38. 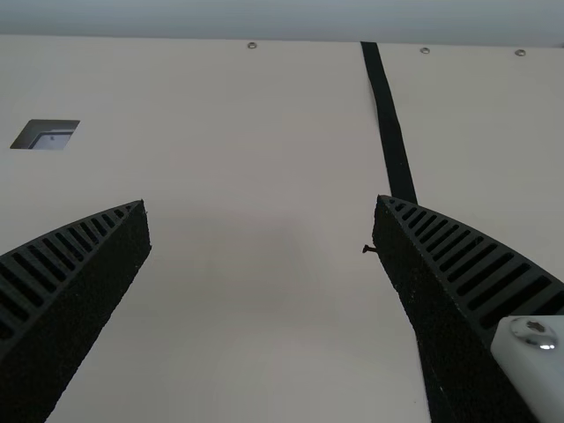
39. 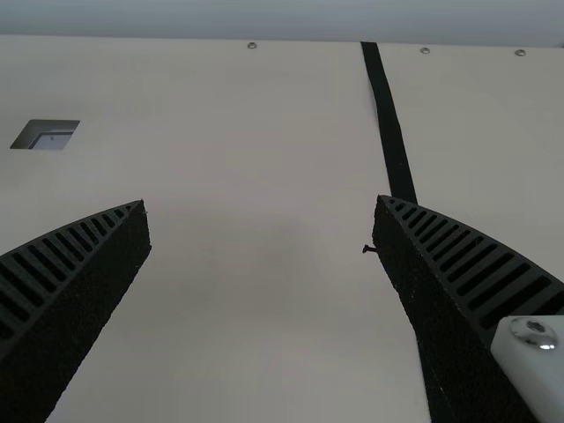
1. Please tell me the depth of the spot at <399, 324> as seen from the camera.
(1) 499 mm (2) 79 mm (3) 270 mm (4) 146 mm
3
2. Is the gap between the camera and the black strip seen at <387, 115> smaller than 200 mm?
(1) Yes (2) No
2
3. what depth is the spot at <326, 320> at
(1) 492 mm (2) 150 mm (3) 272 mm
3
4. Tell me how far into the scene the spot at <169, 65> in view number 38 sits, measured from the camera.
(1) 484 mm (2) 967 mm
1
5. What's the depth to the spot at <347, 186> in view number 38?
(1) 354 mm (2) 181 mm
1
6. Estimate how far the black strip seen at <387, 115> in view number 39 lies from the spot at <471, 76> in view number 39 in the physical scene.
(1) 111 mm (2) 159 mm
2
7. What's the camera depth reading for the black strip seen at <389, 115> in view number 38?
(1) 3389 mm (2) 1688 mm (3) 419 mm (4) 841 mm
3
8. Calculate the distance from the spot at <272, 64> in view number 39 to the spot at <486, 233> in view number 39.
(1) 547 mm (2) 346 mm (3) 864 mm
2
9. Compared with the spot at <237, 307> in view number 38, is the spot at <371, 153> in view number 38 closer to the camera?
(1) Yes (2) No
2
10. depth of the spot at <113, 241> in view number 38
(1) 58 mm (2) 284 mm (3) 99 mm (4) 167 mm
3
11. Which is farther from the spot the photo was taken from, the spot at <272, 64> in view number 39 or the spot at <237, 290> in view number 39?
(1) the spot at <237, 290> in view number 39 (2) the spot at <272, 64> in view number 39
2
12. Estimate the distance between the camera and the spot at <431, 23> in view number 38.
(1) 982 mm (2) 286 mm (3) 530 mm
3
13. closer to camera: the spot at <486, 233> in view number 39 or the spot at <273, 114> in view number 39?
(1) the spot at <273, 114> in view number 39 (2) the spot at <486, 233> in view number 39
2
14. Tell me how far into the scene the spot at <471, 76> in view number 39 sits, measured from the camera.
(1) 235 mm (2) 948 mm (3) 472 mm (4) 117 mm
3
